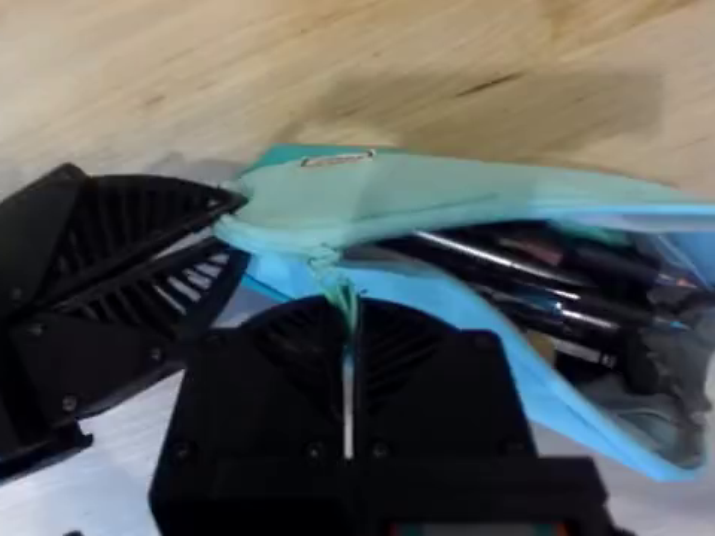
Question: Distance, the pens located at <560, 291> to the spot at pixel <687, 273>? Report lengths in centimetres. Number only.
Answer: 5.0

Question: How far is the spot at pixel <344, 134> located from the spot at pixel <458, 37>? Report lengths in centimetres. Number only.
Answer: 7.3

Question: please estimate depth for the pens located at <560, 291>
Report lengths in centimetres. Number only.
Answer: 24.1

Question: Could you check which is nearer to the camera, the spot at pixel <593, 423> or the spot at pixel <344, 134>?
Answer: spot at pixel <593, 423>

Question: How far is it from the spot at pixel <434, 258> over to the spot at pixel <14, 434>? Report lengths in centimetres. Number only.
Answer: 17.3

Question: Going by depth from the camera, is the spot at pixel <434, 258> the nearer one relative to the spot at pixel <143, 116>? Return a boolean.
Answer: True

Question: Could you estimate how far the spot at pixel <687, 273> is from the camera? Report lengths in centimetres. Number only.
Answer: 22.9

